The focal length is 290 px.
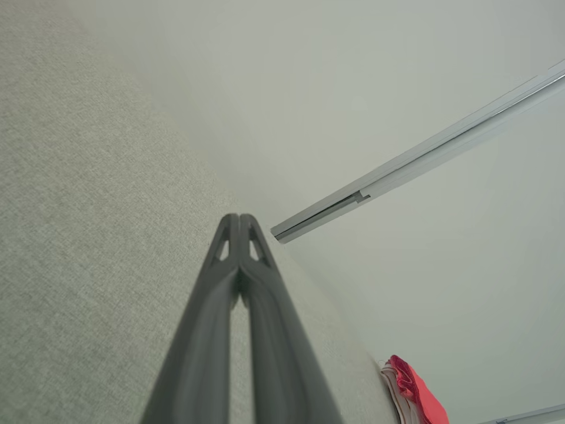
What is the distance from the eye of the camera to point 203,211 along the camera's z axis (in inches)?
12.68

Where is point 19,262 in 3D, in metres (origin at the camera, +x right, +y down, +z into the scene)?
(-0.142, 0.028, 0.138)

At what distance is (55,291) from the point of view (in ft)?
0.485

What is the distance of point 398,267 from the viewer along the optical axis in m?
0.857

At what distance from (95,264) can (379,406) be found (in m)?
0.478

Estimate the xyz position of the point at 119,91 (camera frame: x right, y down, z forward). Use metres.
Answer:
(-0.190, -0.142, 0.312)

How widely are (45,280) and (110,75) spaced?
0.272 m

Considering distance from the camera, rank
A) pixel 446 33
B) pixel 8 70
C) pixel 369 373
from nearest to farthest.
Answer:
pixel 8 70 < pixel 369 373 < pixel 446 33

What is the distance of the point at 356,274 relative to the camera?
88.0cm

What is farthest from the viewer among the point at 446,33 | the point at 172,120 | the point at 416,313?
the point at 416,313

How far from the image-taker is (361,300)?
3.042 ft

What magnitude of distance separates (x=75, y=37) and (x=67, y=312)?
12.72 inches

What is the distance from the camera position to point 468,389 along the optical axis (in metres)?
1.098

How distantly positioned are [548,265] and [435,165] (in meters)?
0.438

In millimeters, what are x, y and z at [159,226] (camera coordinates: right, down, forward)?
(-108, 13, 244)

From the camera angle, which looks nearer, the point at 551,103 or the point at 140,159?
the point at 140,159

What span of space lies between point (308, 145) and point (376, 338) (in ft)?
2.291

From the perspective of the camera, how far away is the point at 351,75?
62.1 centimetres

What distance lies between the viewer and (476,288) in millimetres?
875

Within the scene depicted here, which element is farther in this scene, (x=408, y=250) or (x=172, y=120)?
(x=408, y=250)

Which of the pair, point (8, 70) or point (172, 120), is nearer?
point (8, 70)

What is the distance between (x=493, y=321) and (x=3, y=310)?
3.761ft

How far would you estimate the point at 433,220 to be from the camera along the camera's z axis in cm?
78.1
